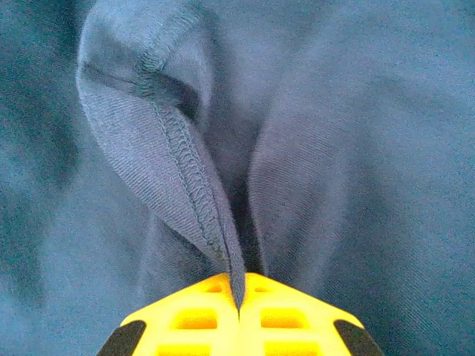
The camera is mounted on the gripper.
**Which way must you shift to be aligned with the cloth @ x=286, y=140: left or right? Format: JSON**
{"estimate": "right"}

**Up-down offset from the TCP line to the cloth, per the wrist camera, in inches? Format: JSON Count up as positive.**
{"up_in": 1.5}

**Along the tool's pointing axis, how far past the tip is the cloth, in inches? Format: JSON**
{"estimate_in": 1.3}

